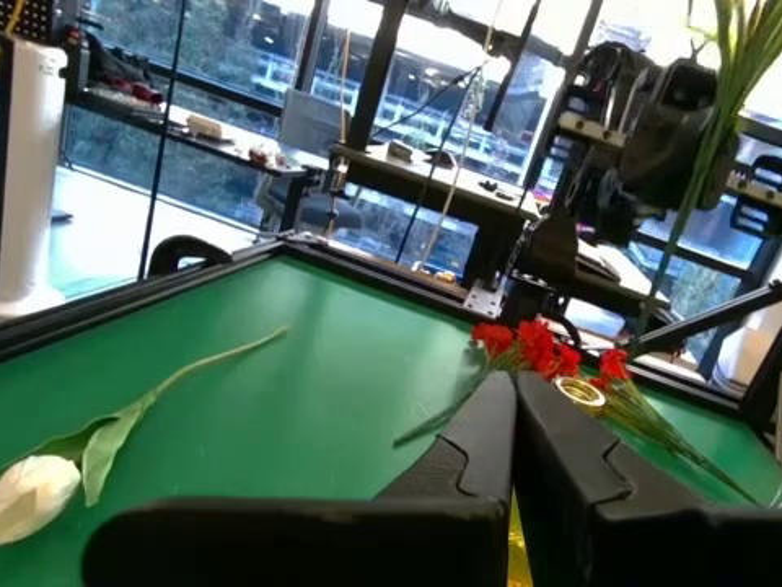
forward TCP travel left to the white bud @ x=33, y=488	10.1 cm
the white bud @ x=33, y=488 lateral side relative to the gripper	left
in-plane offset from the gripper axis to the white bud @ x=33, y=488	left: 20.9 cm and down: 11.0 cm
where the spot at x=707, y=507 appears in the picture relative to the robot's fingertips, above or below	below
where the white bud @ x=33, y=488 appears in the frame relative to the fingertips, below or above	below
